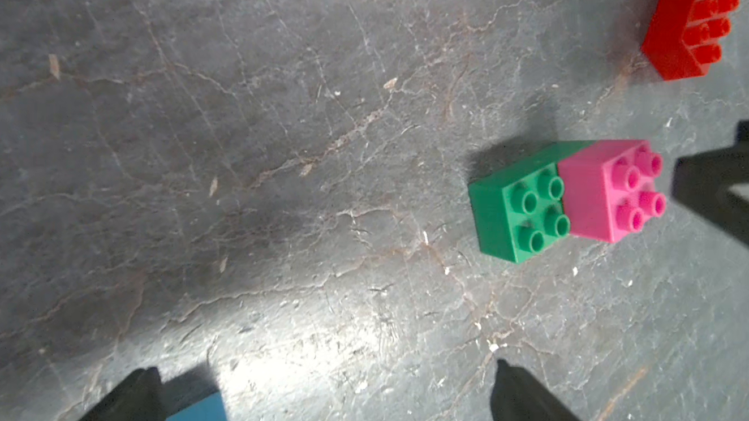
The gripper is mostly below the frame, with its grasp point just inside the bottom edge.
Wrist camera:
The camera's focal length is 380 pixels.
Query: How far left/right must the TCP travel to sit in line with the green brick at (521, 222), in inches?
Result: It's 3.2 in right.
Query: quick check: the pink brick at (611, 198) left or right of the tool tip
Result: It's right for the pink brick at (611, 198).
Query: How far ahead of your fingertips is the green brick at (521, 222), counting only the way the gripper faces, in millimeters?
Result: 70 mm.
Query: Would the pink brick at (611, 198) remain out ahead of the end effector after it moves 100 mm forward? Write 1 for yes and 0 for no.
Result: 0
